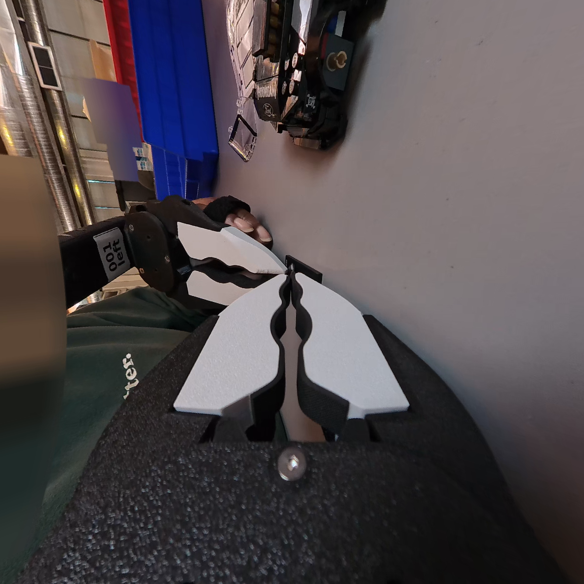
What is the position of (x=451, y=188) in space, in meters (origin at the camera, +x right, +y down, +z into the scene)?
(0.049, -0.032, 0.075)

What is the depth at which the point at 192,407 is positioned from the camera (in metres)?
0.06

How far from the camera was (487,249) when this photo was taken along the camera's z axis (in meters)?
0.07

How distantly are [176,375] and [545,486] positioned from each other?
0.10 meters

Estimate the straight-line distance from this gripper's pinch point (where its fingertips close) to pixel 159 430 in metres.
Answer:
0.10

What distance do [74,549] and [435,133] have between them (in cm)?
12.8

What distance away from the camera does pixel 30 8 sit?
13.162 feet

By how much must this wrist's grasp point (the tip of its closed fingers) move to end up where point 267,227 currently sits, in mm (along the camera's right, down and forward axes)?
(-23, -51, 80)

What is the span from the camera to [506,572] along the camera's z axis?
1.46 inches

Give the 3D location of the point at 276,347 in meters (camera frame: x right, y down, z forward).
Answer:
(-0.005, 0.019, 0.081)

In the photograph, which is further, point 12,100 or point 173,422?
point 12,100

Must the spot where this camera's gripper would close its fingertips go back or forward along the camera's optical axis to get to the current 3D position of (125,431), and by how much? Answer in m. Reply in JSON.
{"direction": "back", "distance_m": 0.085}

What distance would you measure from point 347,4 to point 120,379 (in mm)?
353

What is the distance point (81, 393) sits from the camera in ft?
0.85

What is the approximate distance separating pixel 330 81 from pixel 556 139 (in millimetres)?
88

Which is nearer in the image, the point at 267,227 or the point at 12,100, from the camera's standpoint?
the point at 267,227

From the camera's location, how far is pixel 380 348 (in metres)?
0.08

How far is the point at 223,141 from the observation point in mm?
352

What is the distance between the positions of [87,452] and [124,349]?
11.2cm

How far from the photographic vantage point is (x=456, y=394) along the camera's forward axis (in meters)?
0.08

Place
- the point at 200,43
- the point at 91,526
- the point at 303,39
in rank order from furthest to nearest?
the point at 200,43
the point at 303,39
the point at 91,526

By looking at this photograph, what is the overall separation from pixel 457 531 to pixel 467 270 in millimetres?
62

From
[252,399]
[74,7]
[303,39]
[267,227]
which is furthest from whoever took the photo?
[74,7]

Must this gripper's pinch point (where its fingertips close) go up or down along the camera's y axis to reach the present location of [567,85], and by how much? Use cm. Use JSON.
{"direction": "up", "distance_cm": 3.6}

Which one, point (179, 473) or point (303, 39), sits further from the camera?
point (303, 39)

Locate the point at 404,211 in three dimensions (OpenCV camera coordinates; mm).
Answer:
(42, -30, 91)

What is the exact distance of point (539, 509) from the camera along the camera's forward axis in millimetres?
63
